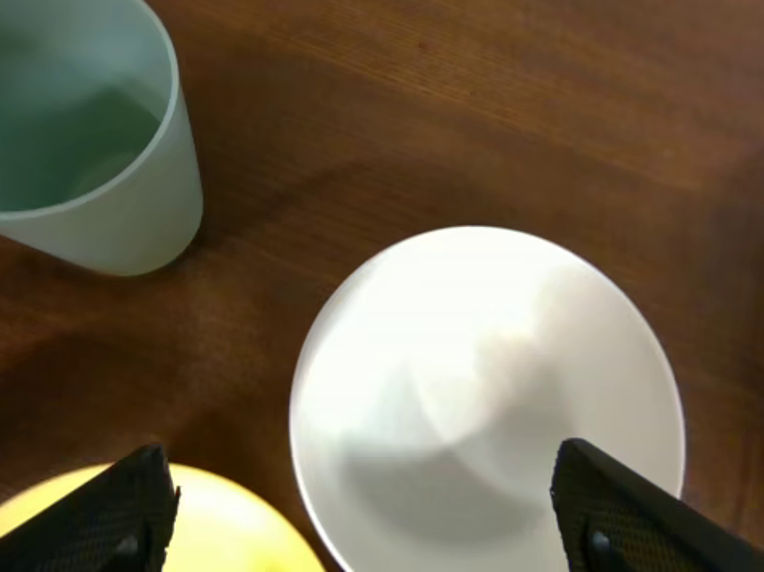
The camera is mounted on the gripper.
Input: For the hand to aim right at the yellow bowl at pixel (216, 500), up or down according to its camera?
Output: down
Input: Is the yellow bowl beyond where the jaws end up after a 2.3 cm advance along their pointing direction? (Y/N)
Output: Y
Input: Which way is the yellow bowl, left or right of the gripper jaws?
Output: left
